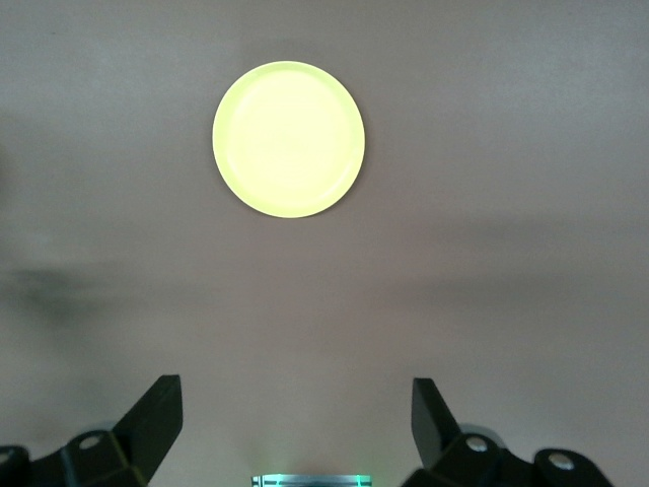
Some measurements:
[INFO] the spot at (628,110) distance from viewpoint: 0.48 metres
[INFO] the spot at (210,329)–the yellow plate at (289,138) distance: 0.29 metres
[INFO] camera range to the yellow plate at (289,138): 0.49 metres
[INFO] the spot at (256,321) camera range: 0.55 metres
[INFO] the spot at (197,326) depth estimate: 0.55 metres
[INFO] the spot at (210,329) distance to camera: 0.55 metres
